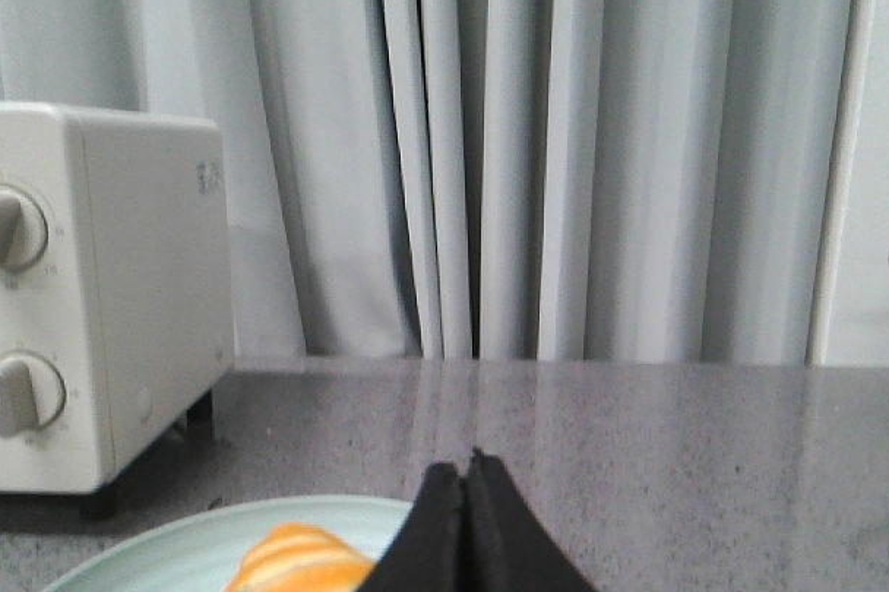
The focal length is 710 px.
- What left/right and up/down correction puts the bread dead ahead of the jaws (centimetres)? Round it.
- 6cm left, 10cm down
- how far ahead of the gripper tips is the bread along its axis
Measure in centimetres. Round it.
- 10cm
